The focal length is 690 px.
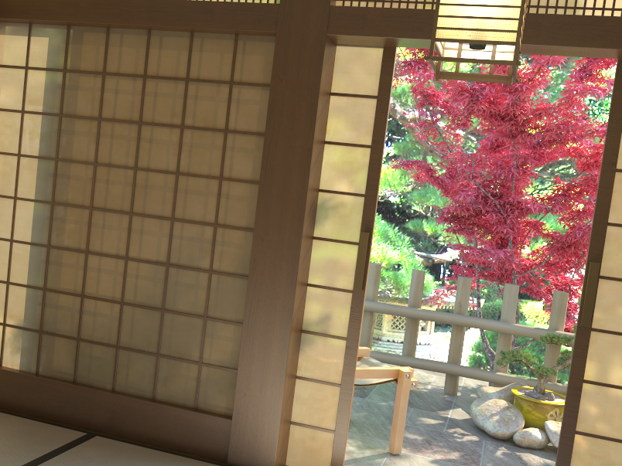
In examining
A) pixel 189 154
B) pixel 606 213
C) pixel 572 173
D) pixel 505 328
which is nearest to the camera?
pixel 606 213

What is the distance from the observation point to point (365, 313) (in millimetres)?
6161

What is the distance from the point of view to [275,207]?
344cm

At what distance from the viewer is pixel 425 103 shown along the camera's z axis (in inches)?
269

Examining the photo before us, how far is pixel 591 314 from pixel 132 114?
2.57 meters

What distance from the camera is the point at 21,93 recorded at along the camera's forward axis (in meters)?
3.98

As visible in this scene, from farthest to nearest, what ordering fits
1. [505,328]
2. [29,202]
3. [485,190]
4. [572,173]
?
[572,173], [485,190], [505,328], [29,202]

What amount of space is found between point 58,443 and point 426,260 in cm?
665

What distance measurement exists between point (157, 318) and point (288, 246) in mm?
893

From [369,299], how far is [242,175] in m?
2.84

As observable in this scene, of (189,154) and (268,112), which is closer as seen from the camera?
(268,112)

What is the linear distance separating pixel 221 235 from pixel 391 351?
635 centimetres

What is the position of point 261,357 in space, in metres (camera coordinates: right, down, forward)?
(-0.25, 0.63, 3.47)

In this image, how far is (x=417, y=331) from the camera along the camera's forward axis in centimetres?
606

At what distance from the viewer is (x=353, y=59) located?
11.6 feet

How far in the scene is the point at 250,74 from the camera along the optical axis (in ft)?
11.7

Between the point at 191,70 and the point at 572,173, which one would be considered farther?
the point at 572,173

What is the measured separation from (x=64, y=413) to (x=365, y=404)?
2342 mm

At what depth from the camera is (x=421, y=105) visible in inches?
273

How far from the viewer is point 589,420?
3224 mm

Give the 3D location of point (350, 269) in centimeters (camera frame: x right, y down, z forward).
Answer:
(21, 19, 355)

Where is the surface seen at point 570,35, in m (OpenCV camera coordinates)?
(1.14, -0.87, 3.05)

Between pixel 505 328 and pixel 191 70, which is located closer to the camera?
pixel 191 70
